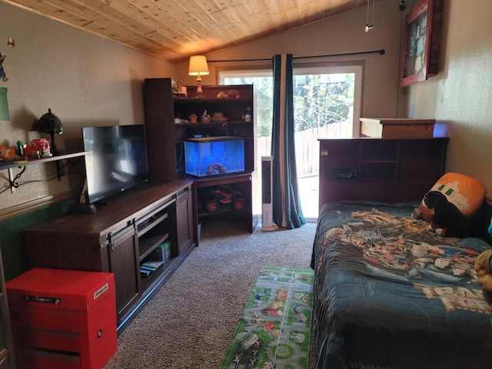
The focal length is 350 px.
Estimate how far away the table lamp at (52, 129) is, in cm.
231.4
